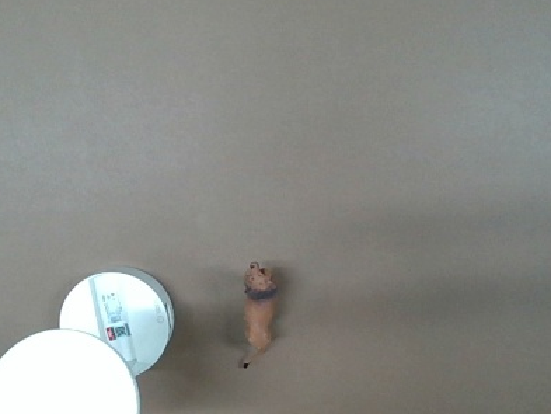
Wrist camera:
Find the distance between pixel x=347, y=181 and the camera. 59.5 cm
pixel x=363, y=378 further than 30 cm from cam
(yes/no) yes
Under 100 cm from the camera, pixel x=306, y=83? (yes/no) yes
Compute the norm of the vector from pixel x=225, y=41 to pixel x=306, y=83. 9.5 cm
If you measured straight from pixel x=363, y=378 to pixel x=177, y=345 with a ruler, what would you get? 21.5 cm
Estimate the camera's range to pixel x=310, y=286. 60.0 cm
